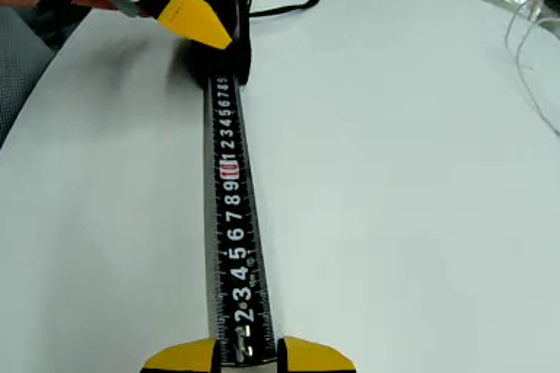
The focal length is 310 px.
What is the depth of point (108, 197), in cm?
17.2
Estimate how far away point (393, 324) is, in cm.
13.2
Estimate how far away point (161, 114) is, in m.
0.21
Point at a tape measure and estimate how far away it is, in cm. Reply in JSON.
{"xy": [241, 295], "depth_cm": 12.2}
